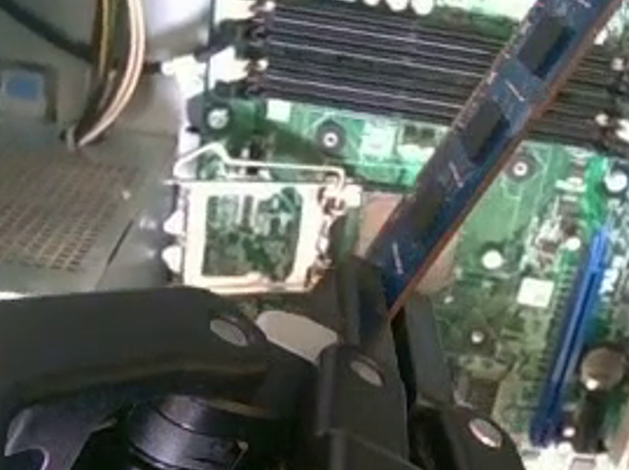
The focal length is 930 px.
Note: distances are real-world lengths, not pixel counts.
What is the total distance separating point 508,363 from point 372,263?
249 mm

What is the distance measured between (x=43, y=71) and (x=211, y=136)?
69 mm

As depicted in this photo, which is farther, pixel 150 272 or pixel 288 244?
pixel 288 244

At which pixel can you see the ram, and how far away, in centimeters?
[529, 64], 15.1 centimeters

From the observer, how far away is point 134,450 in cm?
10.5

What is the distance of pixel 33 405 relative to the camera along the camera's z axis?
0.086 meters

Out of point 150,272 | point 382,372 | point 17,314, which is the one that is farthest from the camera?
point 150,272

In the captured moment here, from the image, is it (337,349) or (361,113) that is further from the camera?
(361,113)

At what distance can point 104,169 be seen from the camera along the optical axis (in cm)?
32.7

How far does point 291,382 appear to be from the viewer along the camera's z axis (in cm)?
11.9

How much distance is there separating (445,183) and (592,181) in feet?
0.746

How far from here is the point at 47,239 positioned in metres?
0.265

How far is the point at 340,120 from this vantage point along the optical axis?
1.178ft

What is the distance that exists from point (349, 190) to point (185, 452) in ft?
0.861

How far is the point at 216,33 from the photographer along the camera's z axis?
0.339m

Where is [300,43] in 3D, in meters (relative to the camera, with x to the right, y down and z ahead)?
(-0.005, -0.068, 0.343)

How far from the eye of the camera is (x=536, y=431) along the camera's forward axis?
0.405 metres

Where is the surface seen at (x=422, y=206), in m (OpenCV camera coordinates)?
(0.018, -0.005, 0.159)
